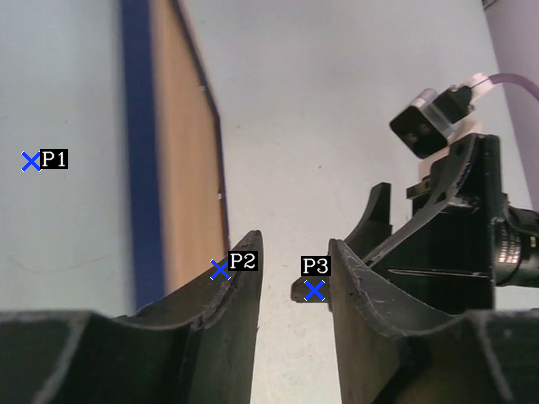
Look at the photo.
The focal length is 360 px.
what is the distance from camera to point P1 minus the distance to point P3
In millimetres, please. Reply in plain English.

About 185 mm.

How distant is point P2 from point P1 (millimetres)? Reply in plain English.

Just about 442 mm.

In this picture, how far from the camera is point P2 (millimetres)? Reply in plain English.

It's about 104 mm away.

